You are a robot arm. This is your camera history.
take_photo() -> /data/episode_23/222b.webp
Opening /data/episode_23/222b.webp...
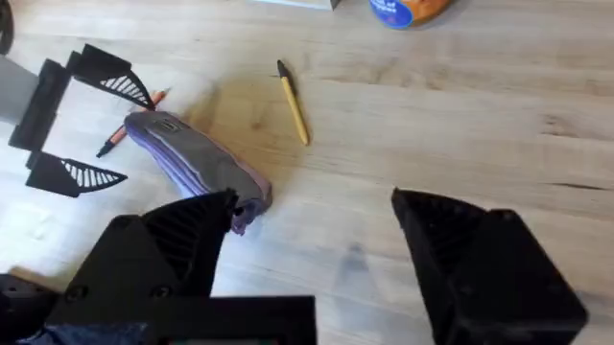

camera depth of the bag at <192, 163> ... 404 mm
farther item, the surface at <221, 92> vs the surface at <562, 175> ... the surface at <221, 92>
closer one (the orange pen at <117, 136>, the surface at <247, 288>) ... the surface at <247, 288>
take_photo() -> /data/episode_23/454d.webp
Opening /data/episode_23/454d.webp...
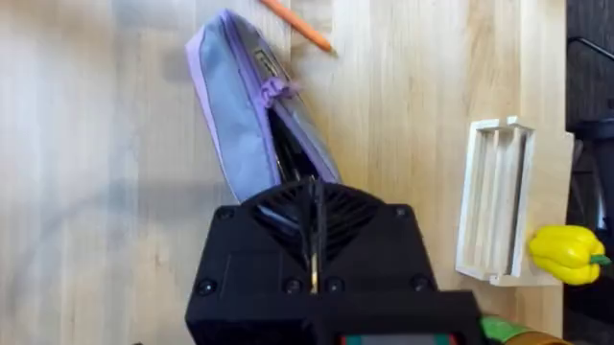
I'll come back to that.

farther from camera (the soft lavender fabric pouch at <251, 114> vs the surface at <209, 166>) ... the surface at <209, 166>
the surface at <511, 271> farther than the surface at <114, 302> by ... 91 mm
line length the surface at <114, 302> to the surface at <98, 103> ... 172 mm
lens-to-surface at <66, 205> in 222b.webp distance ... 560 mm
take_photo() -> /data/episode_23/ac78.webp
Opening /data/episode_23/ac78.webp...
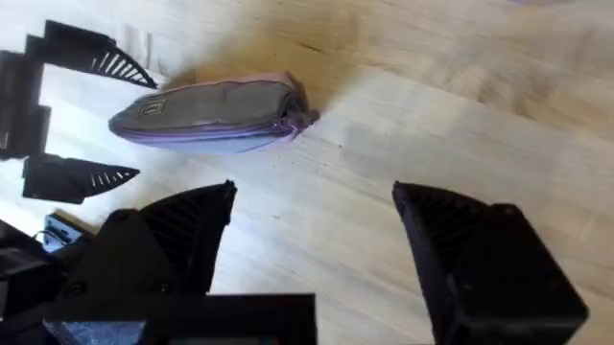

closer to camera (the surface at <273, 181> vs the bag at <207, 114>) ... the bag at <207, 114>
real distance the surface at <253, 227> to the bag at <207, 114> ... 175 mm
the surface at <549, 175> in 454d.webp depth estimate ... 410 mm
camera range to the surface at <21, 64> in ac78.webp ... 318 mm
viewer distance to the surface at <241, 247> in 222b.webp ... 466 mm
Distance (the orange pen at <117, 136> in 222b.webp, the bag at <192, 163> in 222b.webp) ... 242 mm
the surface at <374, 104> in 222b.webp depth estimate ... 480 mm
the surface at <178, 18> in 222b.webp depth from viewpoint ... 622 mm
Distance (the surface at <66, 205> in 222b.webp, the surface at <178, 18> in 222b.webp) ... 366 mm
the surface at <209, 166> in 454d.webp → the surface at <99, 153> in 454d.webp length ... 91 mm
